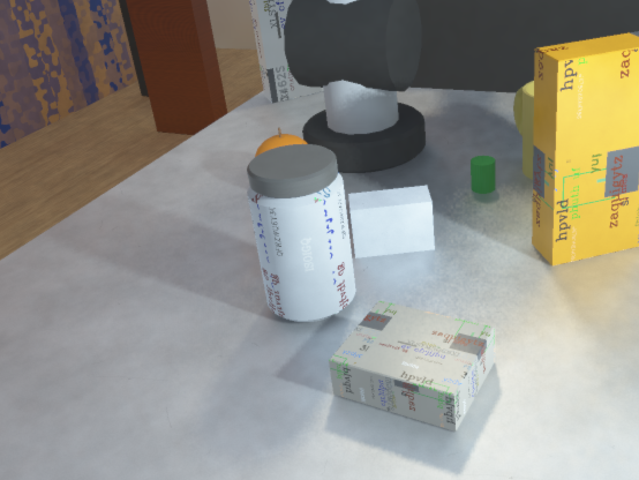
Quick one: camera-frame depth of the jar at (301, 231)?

roughly 52.4 cm

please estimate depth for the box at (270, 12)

roughly 96.6 cm

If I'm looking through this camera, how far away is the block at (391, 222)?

roughly 62.5 cm

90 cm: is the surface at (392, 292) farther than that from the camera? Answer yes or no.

no

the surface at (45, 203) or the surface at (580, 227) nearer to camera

the surface at (580, 227)

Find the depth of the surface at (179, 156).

roughly 89.4 cm

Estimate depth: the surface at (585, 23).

roughly 118.4 cm

